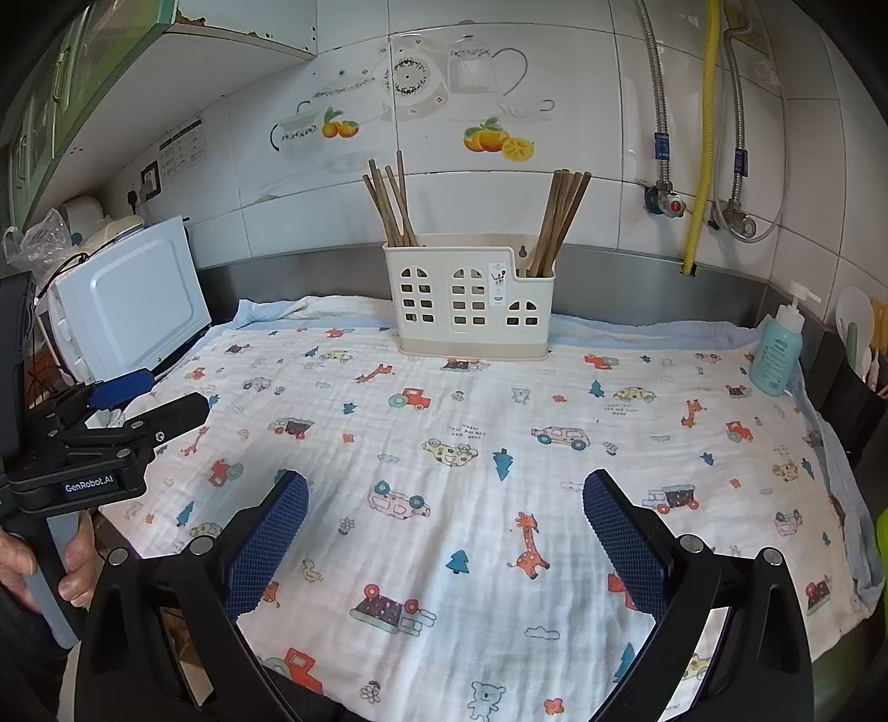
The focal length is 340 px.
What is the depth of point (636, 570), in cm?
6.5
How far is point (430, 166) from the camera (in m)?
0.44
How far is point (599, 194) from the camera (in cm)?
40.8
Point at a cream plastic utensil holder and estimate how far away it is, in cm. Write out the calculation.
Pixel: (460, 296)
Endpoints: (392, 296), (551, 296)
Apparent span = 551 - 392 = 159 px
Physical span: about 18.7 cm
Depth = focal length * physical span / apparent span = 340 * 18.7 / 159 = 40.0 cm
